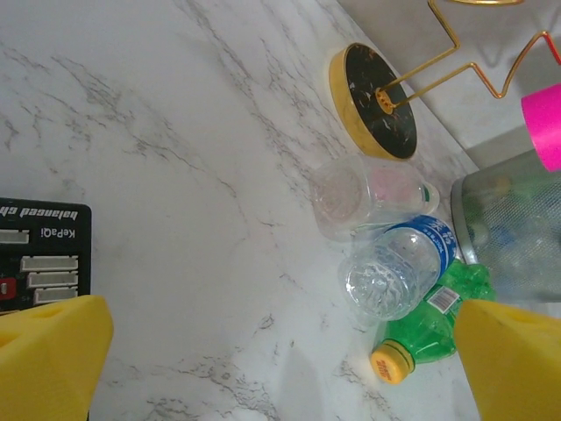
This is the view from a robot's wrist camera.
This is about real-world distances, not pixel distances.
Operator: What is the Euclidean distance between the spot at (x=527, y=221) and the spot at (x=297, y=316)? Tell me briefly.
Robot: Around 360 millimetres, point to point.
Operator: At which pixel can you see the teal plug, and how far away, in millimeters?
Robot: I can't answer that: there isn't a teal plug in the photo.
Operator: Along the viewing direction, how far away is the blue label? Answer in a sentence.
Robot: The camera is 311 millimetres from the blue label.
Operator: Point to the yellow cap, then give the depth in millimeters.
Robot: (x=392, y=362), 275 millimetres
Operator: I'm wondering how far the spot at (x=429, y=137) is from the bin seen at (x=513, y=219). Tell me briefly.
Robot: Roughly 174 millimetres.
